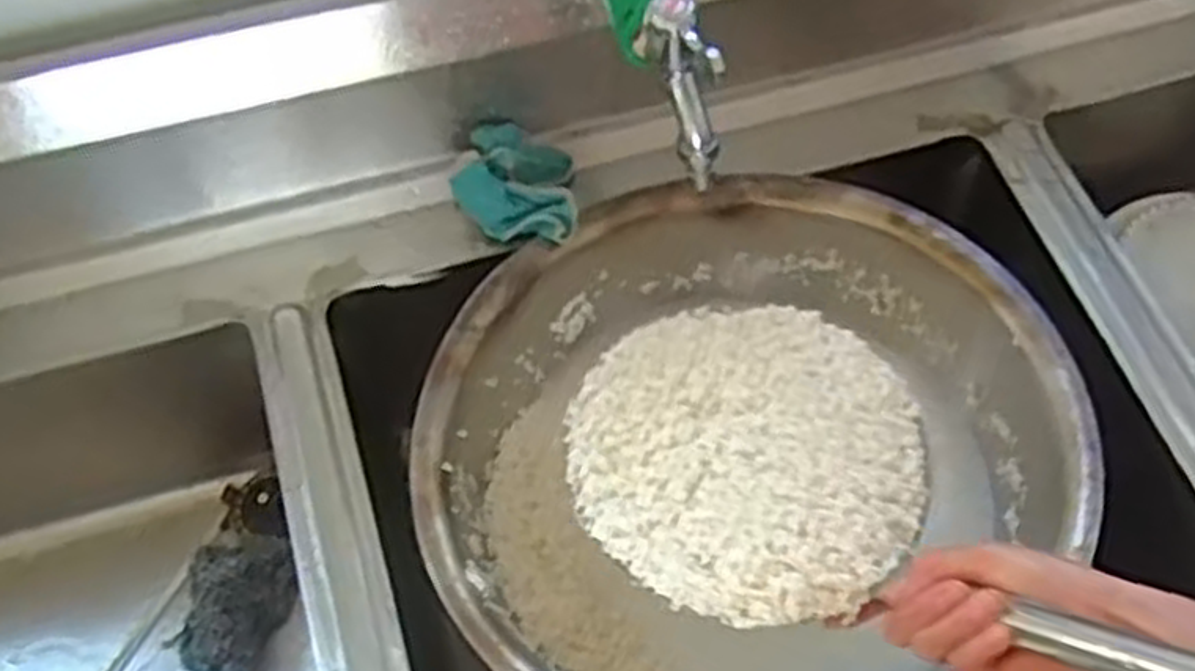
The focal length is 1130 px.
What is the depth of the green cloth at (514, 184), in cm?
78.7
